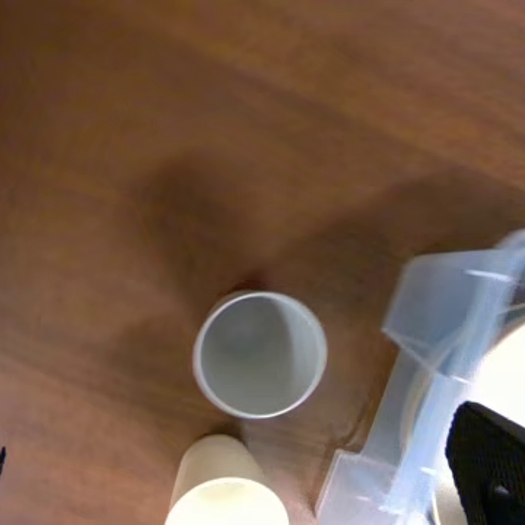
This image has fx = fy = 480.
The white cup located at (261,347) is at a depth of 0.36 m.
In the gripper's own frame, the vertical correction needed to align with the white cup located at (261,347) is 0.15 m down.
